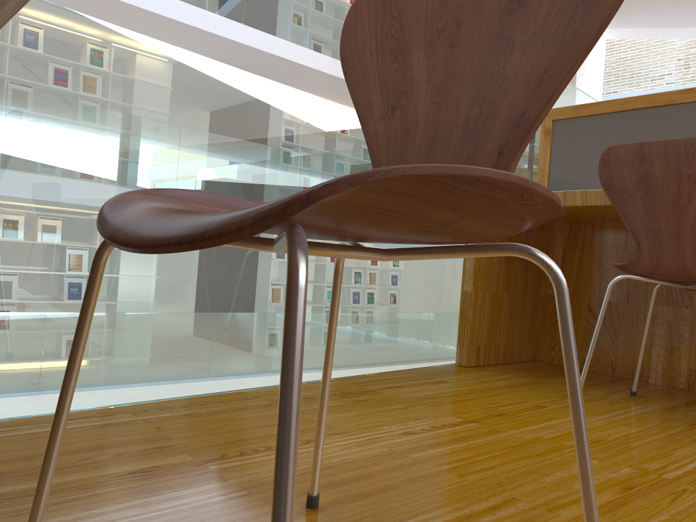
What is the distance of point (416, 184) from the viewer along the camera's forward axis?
36 centimetres

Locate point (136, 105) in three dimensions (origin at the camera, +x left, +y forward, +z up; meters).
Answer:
(0.43, 1.24, 0.32)

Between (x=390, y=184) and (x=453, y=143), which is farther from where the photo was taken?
(x=453, y=143)

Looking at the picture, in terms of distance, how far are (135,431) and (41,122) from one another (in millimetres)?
590

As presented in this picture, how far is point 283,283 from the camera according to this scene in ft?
5.09

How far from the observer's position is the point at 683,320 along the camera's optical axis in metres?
2.00

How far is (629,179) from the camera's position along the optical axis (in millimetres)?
1506

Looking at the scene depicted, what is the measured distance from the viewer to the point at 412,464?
102 centimetres

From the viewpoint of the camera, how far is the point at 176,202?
605 mm

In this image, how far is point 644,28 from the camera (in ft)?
30.8

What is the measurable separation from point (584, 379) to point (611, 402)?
0.20 m

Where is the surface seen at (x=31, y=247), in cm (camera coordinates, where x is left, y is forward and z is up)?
(58, 110, 2)

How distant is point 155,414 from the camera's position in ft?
3.97

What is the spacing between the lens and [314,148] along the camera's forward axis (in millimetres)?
1602

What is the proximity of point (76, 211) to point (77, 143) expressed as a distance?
0.43ft

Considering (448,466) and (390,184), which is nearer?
(390,184)

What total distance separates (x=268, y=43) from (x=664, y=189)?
6449mm

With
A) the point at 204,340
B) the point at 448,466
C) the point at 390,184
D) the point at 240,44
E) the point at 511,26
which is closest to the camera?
the point at 390,184

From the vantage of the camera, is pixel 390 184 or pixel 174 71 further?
pixel 174 71

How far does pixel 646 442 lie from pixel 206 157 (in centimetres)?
114

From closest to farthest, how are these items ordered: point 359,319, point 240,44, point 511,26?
1. point 511,26
2. point 359,319
3. point 240,44

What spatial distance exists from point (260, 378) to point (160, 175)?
56 cm

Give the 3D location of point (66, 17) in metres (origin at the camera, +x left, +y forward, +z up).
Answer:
(0.53, 1.13, 0.46)
